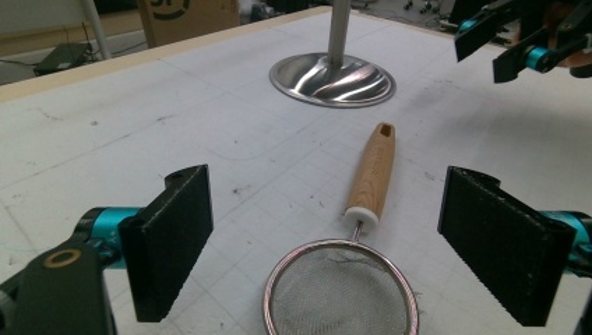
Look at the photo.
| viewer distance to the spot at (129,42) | 2099 millimeters |
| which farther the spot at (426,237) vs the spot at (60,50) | the spot at (60,50) |
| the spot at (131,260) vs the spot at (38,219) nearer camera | the spot at (131,260) |
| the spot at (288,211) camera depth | 198 millimeters |
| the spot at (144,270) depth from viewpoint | 67 millimeters |
